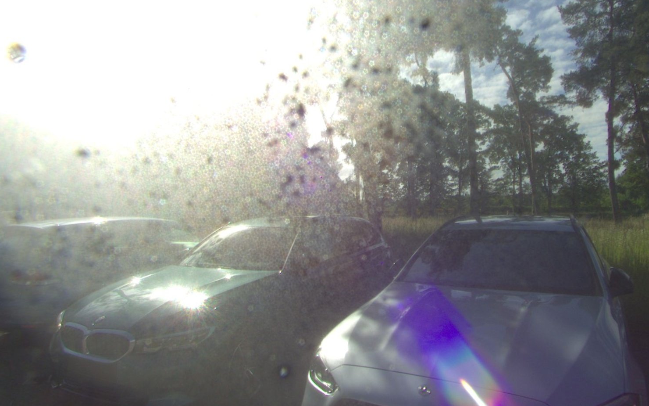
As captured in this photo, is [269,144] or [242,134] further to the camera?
[269,144]

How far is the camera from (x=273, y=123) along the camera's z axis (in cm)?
914

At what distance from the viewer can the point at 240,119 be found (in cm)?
877

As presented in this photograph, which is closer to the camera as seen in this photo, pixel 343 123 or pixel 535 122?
pixel 343 123

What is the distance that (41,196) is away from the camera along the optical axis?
57596mm

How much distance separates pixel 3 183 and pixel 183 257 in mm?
71872

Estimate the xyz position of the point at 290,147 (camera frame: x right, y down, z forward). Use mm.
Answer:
(-1777, -2849, 23387)

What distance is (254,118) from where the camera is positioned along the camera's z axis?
9.00 m

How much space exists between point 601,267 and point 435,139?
937 centimetres

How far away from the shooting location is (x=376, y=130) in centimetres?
975

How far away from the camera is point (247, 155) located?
24522 millimetres

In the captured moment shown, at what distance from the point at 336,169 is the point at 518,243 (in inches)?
257

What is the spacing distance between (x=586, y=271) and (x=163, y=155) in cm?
2760

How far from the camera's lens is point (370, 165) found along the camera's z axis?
11.9m

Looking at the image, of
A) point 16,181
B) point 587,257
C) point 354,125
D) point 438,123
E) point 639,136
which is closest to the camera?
point 587,257

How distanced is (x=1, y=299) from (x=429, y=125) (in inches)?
398

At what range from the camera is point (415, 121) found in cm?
1135

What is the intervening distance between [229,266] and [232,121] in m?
4.83

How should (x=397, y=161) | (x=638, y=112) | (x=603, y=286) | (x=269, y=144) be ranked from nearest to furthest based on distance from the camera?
1. (x=603, y=286)
2. (x=397, y=161)
3. (x=269, y=144)
4. (x=638, y=112)

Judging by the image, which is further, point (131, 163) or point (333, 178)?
point (131, 163)

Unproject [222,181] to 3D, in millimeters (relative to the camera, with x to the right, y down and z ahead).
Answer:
(-5995, -1197, 25828)

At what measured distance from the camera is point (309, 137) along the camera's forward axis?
24.5 m

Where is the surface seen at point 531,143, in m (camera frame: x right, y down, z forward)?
(22.46, -6.23, 45.67)
